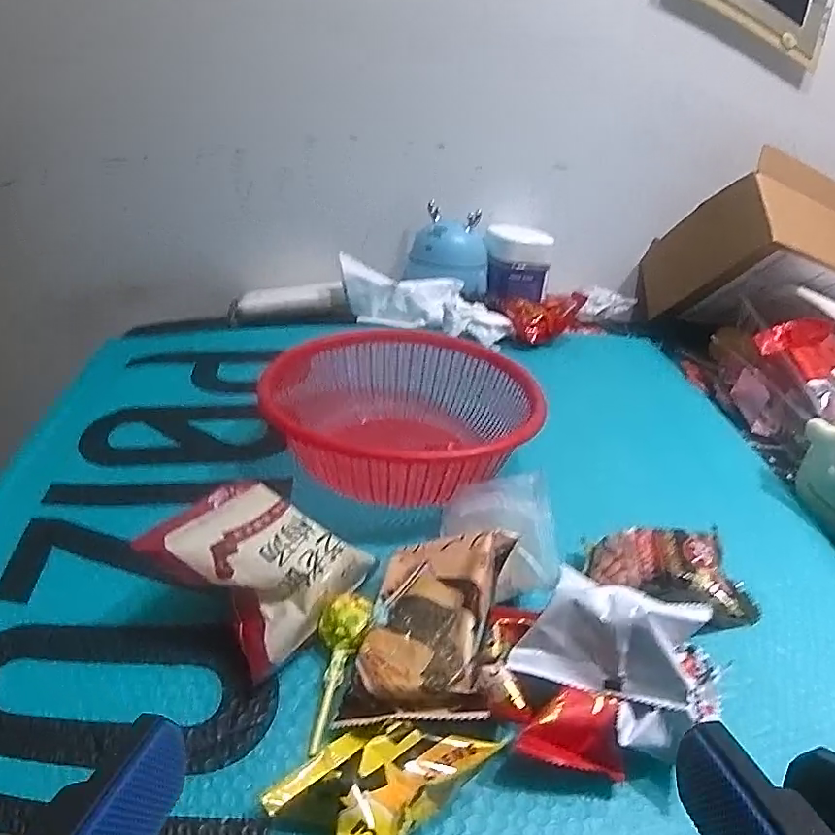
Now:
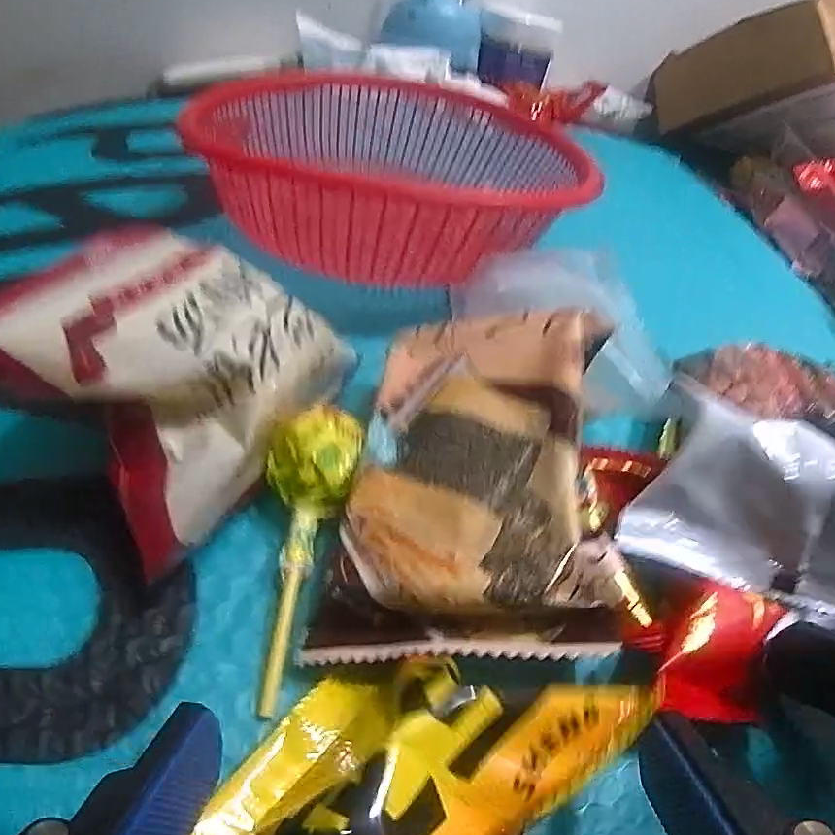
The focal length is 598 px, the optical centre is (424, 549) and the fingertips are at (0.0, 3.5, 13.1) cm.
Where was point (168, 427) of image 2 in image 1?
[265, 603]
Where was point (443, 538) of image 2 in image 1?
[405, 662]
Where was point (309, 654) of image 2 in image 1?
[337, 723]
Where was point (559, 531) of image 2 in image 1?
[459, 657]
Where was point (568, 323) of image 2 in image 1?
[484, 541]
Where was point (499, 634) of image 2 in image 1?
[429, 708]
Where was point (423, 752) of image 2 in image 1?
[380, 753]
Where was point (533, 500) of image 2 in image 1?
[449, 642]
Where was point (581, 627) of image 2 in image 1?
[469, 704]
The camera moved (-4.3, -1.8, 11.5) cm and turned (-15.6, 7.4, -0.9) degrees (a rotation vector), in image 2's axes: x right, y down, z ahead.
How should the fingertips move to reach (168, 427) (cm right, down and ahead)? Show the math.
In image 1: (265, 603)
Lens distortion: too large to triangulate
Depth ≈ 12.3 cm
Right of the camera ≈ -5.7 cm
Down from the camera ≈ -2.7 cm
Offset = (right, down, depth) − fingertips = (-5.7, -2.7, 12.3) − (0.0, 3.5, 13.1) = (-5.7, -6.2, -0.8) cm
Between the fingers? no
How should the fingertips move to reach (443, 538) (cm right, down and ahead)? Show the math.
In image 1: (405, 662)
Lens distortion: small
Corrected for the turn = (405, 662) rotated by (15.6, -7.4, 0.9) degrees = (327, 497)
Shift in x = 327 − 443 = -116 px
Pixels from centre = 327 − 424 = -97 px
Depth = (focal length × move right − pixels from centre × move ahead) / shift = (598 × (-4.3) − (-97) × 11.5) / (-116) = (-2571.4 − (-1115.5)) / (-116) = -1455.9 / (-116) = 12.6 cm
Right of the camera = (x − centre x) × depth / focal length = (443 − 424) × 12.6 / 598 = 0.4 cm
Down from the camera = (y − centre y) × depth / focal length = (538 − 549) × 12.6 / 598 = -0.2 cm
Offset = (right, down, depth) − fingertips = (0.4, -0.2, 12.6) − (0.0, 3.5, 13.1) = (0.4, -3.7, -0.5) cm
Between the fingers? no
